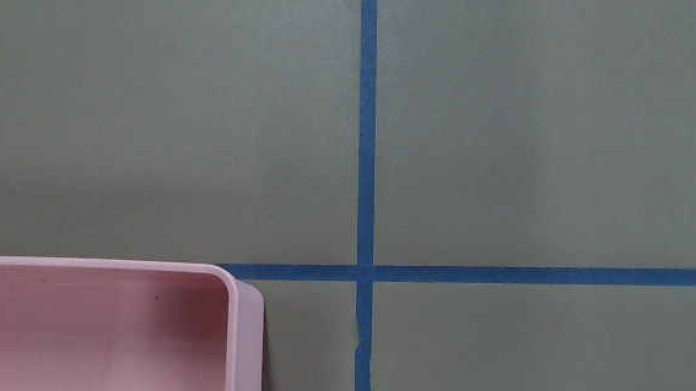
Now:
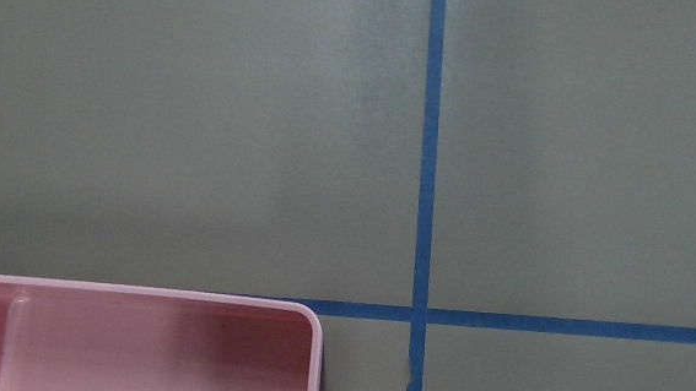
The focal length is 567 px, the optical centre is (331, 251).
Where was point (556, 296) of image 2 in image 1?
[511, 243]
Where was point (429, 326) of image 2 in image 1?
[375, 285]
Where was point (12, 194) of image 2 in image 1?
out of view
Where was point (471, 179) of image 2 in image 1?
[415, 124]
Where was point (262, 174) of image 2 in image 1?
[190, 133]
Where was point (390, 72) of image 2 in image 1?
[322, 14]
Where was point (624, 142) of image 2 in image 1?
[577, 73]
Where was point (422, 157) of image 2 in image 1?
[361, 103]
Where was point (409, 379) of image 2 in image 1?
[358, 342]
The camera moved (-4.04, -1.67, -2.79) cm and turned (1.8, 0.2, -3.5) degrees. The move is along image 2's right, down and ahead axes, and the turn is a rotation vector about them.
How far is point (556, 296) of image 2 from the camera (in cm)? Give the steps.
Match in image 1: (511, 243)
Lens distortion: small
Corrected for the turn = (511, 243) rotated by (-1.8, -0.2, 3.5) degrees = (508, 272)
Parallax in x = 508 - 556 = -48 px
Pixels from centre = 508 - 331 = 177 px
Depth = (focal length * move right - pixels from centre * move ahead) / parallax = (567 * (-4.04) - 177 * (-2.79)) / (-48) = (-2290.68 - (-493.83)) / (-48) = -1796.85 / (-48) = 37.4 cm
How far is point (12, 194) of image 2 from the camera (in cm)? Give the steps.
Match in image 1: out of view, so can't triangulate
Estimated depth ~ 41.6 cm
